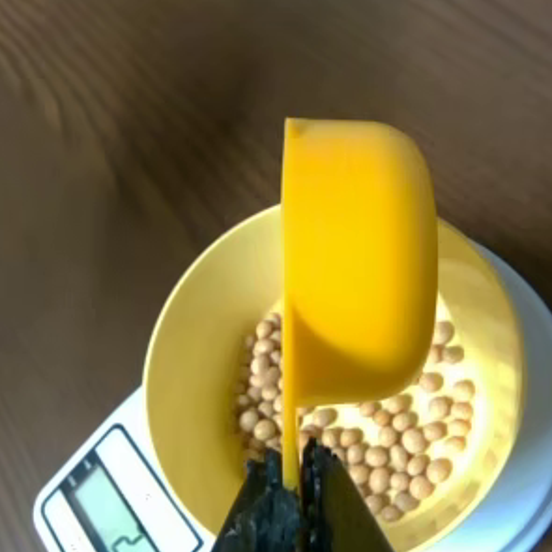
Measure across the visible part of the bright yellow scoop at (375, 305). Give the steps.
True size ≈ 2.7 cm
Endpoints: (285, 305), (435, 305)
Apparent size = 435 - 285 = 150 px
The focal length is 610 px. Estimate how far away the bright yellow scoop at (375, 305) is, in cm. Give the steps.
Depth = focal length × true size / apparent size = 610 × 2.7 / 150 = 11.0 cm
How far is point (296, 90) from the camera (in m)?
0.347
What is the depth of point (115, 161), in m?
0.370
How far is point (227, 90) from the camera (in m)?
0.364
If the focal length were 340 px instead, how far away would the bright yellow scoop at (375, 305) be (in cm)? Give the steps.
Depth = focal length × true size / apparent size = 340 × 2.7 / 150 = 6.1 cm
